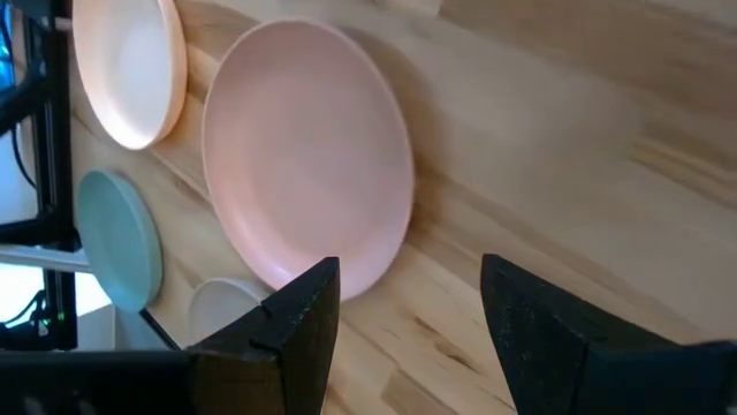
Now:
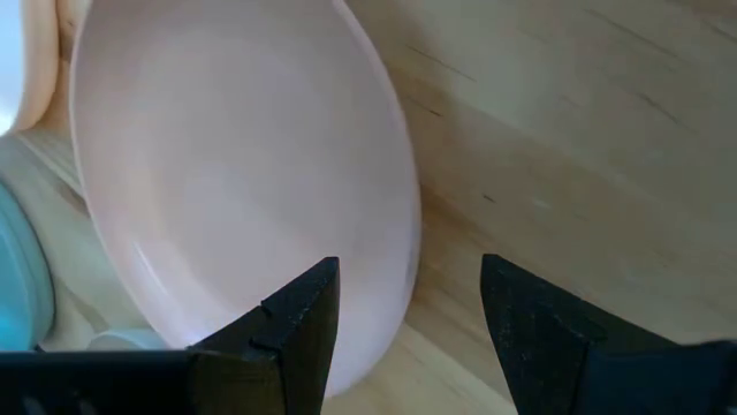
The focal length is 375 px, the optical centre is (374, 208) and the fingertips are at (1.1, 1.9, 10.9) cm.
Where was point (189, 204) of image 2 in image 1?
[276, 183]
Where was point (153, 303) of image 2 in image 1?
[251, 250]
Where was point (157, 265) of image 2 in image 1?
[254, 225]
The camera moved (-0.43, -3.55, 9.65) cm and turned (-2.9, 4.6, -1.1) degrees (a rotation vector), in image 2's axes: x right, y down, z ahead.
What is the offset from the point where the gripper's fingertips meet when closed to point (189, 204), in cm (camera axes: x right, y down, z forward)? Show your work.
Same point in image 1: (276, 183)
Lens distortion: small
With the camera's turn undone = (276, 183) rotated by (2.9, -4.6, 1.1) degrees = (243, 161)
Parallax in x = 243 - 189 = 54 px
Pixels from centre = 243 - 374 = -131 px
Depth = (focal length * move right - pixels from centre * move ahead) / parallax = (375 * (-0.43) - (-131) * 9.65) / 54 = (-161.25 - (-1264.15)) / 54 = 1102.9 / 54 = 20.4 cm
Right of the camera = (x - centre x) * depth / focal length = (189 - 374) * 20.4 / 375 = -10.1 cm
Down from the camera = (y - centre y) * depth / focal length = (204 - 208) * 20.4 / 375 = -0.2 cm
From the fingertips = (right, down, depth) - fingertips = (-10.1, -0.2, 20.4) - (1.1, 1.9, 10.9) = (-11.2, -2.1, 9.5) cm
Is that point where the fingertips would close? no
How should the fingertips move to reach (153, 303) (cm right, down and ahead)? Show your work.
Same point in image 1: (251, 250)
Lens distortion: small
With the camera's turn undone = (251, 250) rotated by (2.9, -4.6, 1.1) degrees = (217, 229)
Parallax in y = 229 - 303 = -74 px
Pixels from centre = 229 - 208 = 21 px
Depth = (focal length * move down - pixels from centre * move ahead) / parallax = (375 * (-3.55) - 21 * 9.65) / (-74) = (-1331.25 - 202.65) / (-74) = -1533.9 / (-74) = 20.7 cm
Right of the camera = (x - centre x) * depth / focal length = (153 - 374) * 20.7 / 375 = -12.2 cm
Down from the camera = (y - centre y) * depth / focal length = (303 - 208) * 20.7 / 375 = 5.2 cm
From the fingertips = (right, down, depth) - fingertips = (-12.2, 5.2, 20.7) - (1.1, 1.9, 10.9) = (-13.3, 3.3, 9.8) cm
Is that point where the fingertips would close? no
